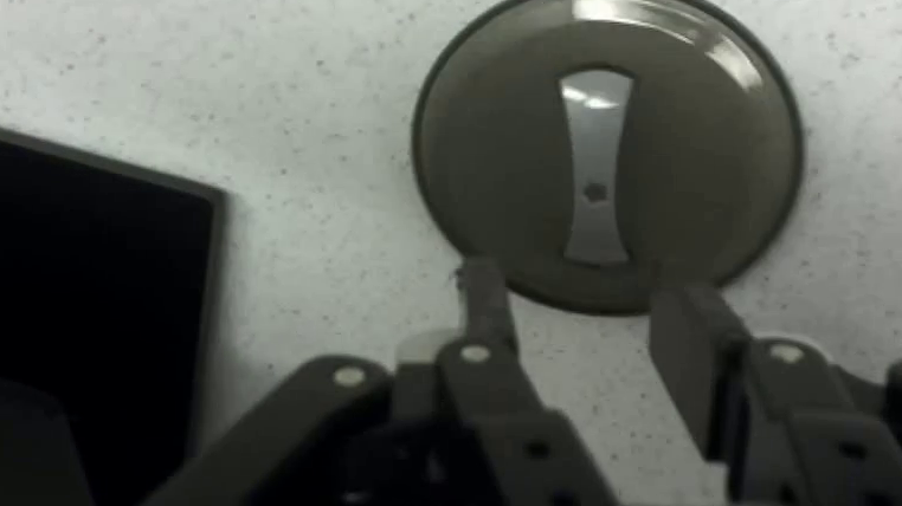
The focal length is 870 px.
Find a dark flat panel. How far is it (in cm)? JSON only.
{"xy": [127, 250], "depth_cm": 29.7}
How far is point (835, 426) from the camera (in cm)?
10.2
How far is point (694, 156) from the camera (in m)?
0.262
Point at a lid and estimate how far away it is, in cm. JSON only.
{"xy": [707, 143], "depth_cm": 26.0}
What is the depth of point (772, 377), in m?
0.121
